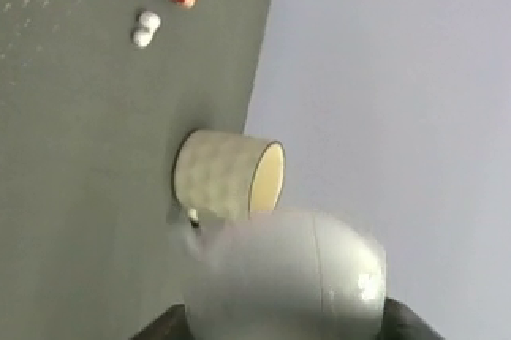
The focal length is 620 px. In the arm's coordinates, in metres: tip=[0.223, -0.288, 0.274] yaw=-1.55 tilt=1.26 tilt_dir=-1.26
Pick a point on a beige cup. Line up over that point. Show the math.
Beige cup: at (230, 173)
Where the gripper would land: left of the picture
Error right in the picture ~ 0.365 m
Error up in the picture ~ -0.177 m
Picture right, in the arm's axes = (cos(yaw), sin(yaw)) = (cos(-1.55), sin(-1.55)) = (0.021, -1.000)
Picture up, in the arm's axes = (-sin(yaw), cos(yaw)) = (1.000, 0.021)
Move = error right * picture right + error up * picture up = 0.365 * (0.021, -1.000) + (-0.177) * (1.000, 0.021) = (-0.169, -0.369) m
Target = tip + move = (0.223, -0.288) + (-0.169, -0.369) = (0.054, -0.657) m
Distance to move = sqrt((-0.169)**2 + (-0.369)**2) = 0.406 m
Lined up before moving (within 0.02 m)? 0.406 >= 0.02, so no
